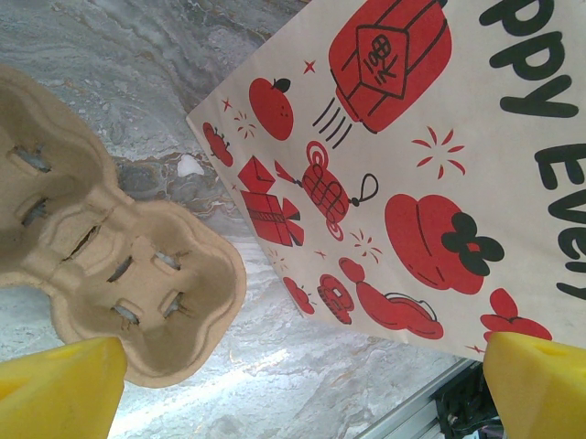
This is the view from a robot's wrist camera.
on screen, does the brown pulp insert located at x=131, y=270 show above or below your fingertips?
Above

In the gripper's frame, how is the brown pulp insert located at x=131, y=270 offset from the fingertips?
121 mm to the left, 70 mm down and 143 mm forward

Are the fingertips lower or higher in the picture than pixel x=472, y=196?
Lower

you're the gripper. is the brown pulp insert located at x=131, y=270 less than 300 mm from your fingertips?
Yes

